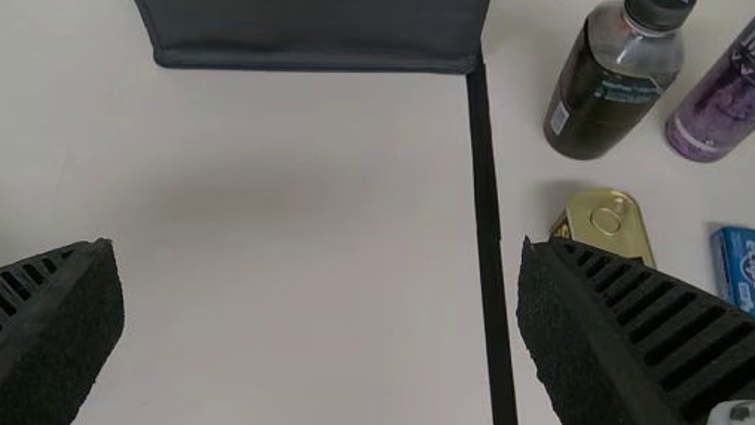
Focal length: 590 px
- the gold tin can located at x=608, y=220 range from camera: 431 millimeters
